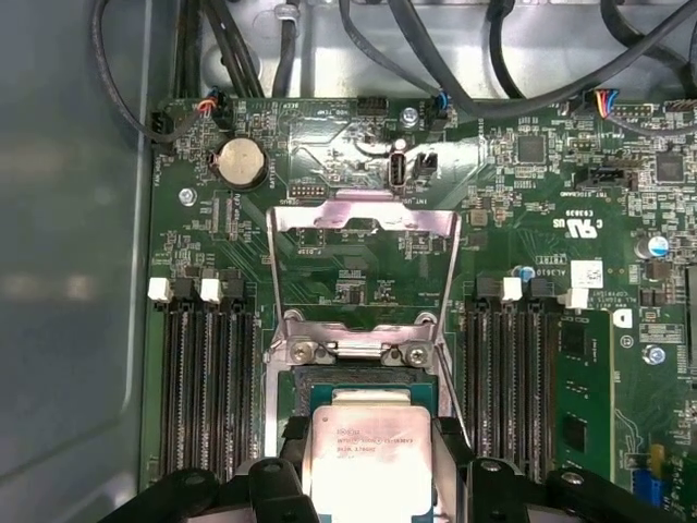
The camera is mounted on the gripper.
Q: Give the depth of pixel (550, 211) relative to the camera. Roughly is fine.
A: 180 mm.
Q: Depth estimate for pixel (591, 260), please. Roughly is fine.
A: 178 mm.
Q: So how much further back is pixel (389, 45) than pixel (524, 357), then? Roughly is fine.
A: 28 mm.
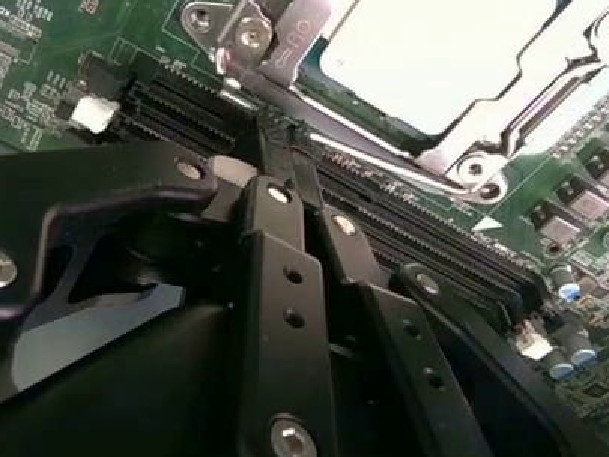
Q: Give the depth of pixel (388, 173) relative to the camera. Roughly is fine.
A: 171 mm.
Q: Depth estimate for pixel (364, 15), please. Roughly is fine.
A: 135 mm.
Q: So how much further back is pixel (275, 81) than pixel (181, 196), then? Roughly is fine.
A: 47 mm.
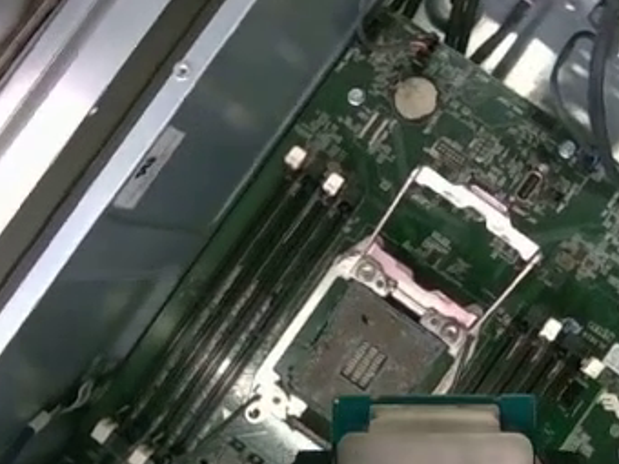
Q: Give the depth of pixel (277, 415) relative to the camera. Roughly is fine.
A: 332 mm.
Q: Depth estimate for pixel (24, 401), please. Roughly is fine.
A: 283 mm.
